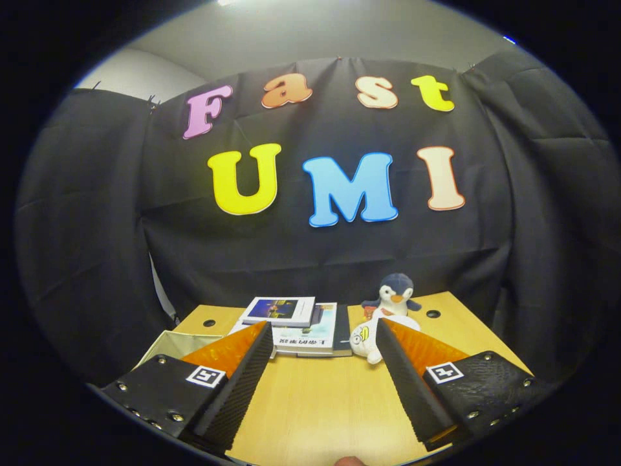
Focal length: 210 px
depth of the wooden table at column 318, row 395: 36 centimetres
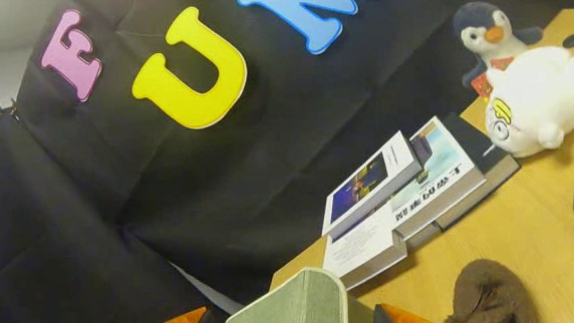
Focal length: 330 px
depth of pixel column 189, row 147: 94 centimetres
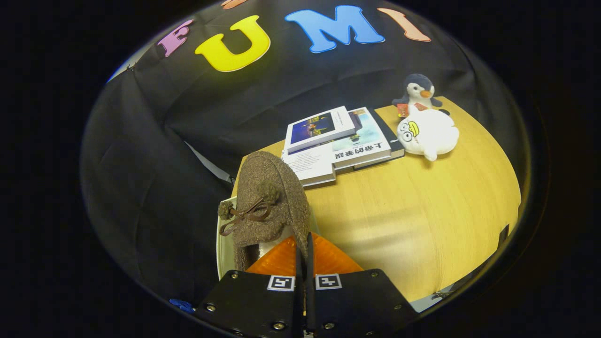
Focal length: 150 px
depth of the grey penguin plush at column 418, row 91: 29 centimetres
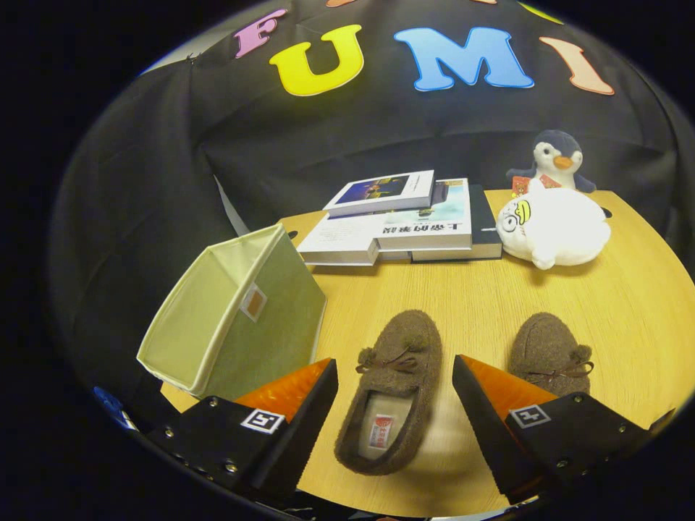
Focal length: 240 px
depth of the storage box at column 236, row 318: 21 centimetres
